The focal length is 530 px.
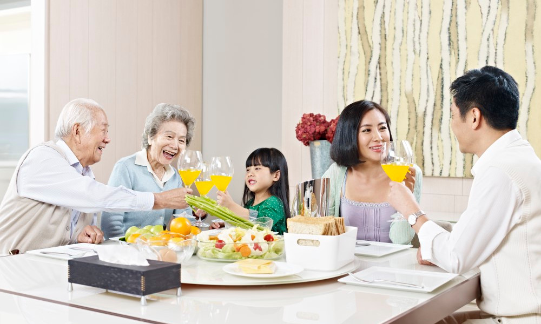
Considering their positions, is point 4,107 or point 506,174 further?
point 4,107

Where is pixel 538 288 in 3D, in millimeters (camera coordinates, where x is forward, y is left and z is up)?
(1419, -716, -340)

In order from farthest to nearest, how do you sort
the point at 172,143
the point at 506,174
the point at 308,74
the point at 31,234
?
the point at 308,74 > the point at 172,143 > the point at 31,234 > the point at 506,174

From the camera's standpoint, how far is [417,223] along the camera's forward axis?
5.24 ft

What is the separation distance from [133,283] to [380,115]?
1.73 metres

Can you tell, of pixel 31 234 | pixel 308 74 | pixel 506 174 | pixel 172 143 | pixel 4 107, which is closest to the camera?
pixel 506 174

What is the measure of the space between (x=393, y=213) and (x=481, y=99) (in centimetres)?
90

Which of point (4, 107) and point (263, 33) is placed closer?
point (4, 107)

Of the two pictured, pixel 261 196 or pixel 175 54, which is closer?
pixel 261 196

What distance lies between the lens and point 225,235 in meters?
1.55

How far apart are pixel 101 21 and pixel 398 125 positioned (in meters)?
2.28

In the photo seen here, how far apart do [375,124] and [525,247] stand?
117cm

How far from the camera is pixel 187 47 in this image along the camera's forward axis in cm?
466

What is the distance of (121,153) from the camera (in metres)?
4.03

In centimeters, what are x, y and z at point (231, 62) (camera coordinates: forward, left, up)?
(469, 34, 88)

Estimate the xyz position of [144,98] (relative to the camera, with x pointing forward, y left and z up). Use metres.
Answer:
(4.26, 1.01, 0.51)

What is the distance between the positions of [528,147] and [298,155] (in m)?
2.77

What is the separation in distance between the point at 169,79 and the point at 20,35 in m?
1.18

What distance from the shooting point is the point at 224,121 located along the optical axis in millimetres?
4746

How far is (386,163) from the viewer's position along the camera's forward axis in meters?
1.81

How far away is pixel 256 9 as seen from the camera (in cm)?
455

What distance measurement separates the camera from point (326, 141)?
3.57 meters

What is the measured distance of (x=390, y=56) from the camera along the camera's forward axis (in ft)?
12.6
